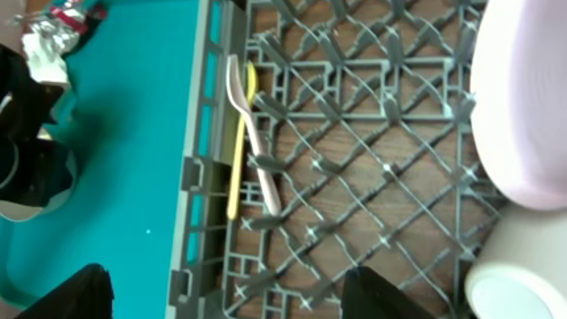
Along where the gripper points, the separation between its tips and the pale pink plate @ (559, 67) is 8 in.
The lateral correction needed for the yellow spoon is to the right.
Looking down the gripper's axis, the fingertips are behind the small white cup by 5 in.
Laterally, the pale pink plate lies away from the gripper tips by 9 in right.
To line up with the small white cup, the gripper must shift right.
